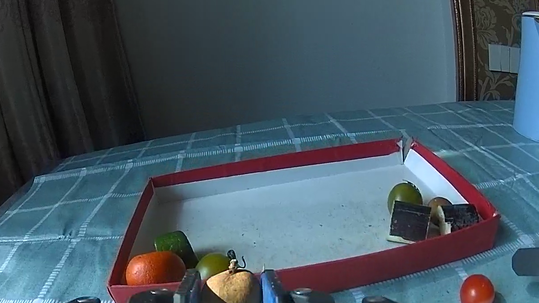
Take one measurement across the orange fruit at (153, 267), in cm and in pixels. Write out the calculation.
Actual size ≈ 4.3 cm
Opposite edges: (126, 270), (184, 264)
Size in pixels = √((184 − 126)² + (270 − 264)²) = 58 px
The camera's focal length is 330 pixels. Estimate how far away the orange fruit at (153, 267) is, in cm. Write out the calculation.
Depth = focal length × actual size / size in pixels = 330 × 4.3 / 58 = 24.5 cm
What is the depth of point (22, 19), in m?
0.717
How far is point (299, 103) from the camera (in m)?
1.187
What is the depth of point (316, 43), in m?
1.063
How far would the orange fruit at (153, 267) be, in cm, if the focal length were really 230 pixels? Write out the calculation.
Depth = focal length × actual size / size in pixels = 230 × 4.3 / 58 = 17.1 cm
